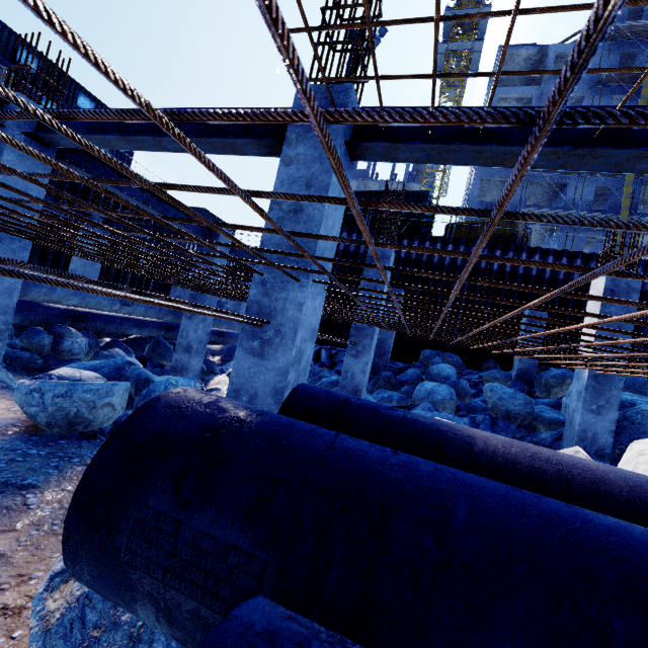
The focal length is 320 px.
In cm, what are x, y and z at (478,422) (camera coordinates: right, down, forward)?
(407, 260, 853)

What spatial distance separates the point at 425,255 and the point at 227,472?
1540cm

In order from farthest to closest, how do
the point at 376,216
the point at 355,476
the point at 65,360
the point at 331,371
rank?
the point at 376,216 > the point at 331,371 > the point at 65,360 > the point at 355,476

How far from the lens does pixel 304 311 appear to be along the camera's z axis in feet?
10.4

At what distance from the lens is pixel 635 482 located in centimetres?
141

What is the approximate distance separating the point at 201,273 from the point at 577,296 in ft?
13.4

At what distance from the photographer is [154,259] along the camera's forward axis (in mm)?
4301

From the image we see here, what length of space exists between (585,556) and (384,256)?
302 inches

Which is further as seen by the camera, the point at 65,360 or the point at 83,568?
the point at 65,360

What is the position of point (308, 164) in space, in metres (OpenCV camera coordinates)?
(-0.16, -1.60, 3.25)

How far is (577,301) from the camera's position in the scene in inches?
522

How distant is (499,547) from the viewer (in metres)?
0.73

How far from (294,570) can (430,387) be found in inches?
398

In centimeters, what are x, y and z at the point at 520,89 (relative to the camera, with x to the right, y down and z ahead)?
(1800, -2142, 2961)

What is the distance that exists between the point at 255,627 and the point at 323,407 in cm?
141

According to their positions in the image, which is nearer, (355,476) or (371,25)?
(355,476)

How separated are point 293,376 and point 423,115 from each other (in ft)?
9.02

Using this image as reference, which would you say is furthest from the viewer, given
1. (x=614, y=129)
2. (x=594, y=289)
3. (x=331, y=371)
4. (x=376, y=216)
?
(x=376, y=216)

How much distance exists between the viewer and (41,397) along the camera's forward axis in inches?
153

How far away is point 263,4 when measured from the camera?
485 mm

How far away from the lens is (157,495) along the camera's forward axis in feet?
2.84

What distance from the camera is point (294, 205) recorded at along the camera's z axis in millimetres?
3248
